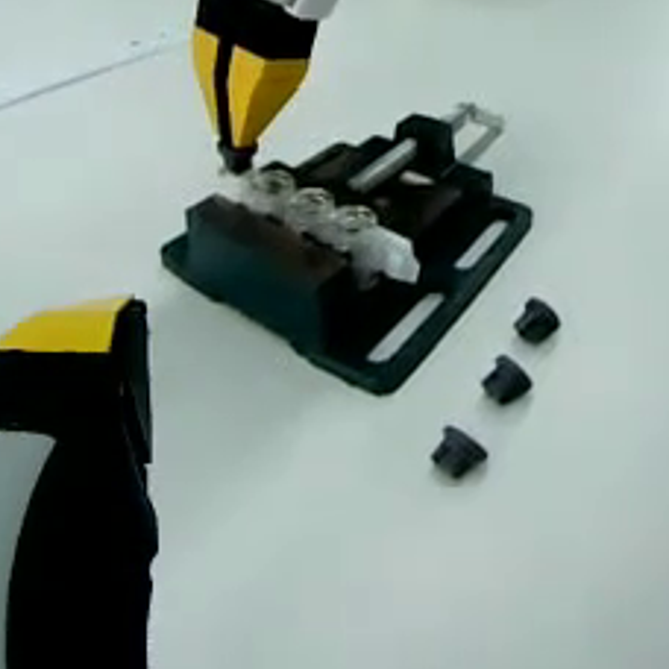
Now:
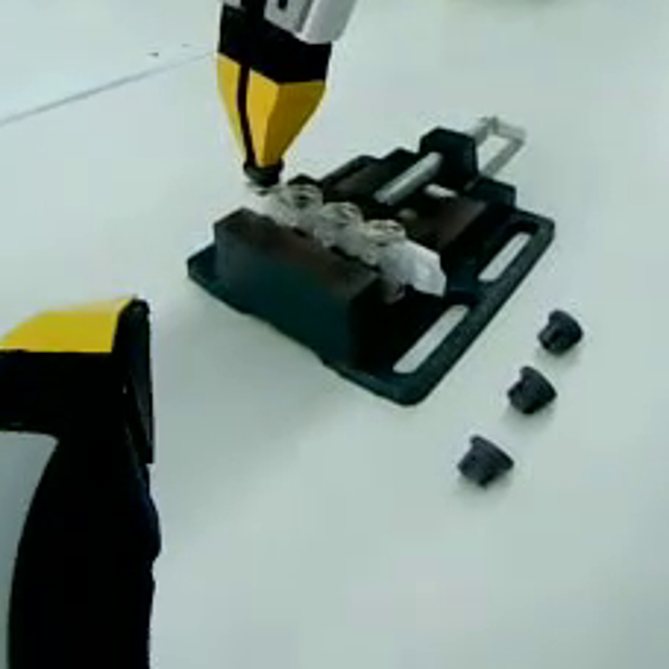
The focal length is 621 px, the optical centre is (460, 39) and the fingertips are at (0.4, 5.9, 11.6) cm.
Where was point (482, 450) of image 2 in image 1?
[455, 441]
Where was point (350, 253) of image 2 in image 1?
[322, 240]
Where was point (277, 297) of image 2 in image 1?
[249, 285]
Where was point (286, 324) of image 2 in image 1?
[258, 312]
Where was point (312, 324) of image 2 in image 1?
[284, 311]
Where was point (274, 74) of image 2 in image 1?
[261, 50]
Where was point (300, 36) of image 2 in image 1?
[291, 11]
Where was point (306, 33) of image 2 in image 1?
[298, 8]
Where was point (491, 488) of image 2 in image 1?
[466, 480]
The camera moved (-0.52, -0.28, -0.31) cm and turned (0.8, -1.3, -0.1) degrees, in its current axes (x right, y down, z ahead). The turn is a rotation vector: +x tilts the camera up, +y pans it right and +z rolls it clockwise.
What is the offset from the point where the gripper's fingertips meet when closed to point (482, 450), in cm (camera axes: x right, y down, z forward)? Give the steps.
In image 1: (455, 441)
Lens distortion: too large to triangulate
Estimated depth ≈ 18.6 cm
Right of the camera ≈ 0.8 cm
Down from the camera ≈ 14.7 cm
From the fingertips = (right, down, depth) − fingertips = (0.8, 14.7, 18.6) − (0.4, 5.9, 11.6) = (0.4, 8.8, 7.0) cm
Would closing now pinch that exact spot? no
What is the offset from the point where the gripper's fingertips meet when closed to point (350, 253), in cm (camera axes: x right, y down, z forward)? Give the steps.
In image 1: (322, 240)
Lens distortion: too large to triangulate
Estimated depth ≈ 24.7 cm
Right of the camera ≈ -4.6 cm
Down from the camera ≈ 9.0 cm
From the fingertips = (right, down, depth) − fingertips = (-4.6, 9.0, 24.7) − (0.4, 5.9, 11.6) = (-5.0, 3.1, 13.1) cm
Would closing now pinch that exact spot? no
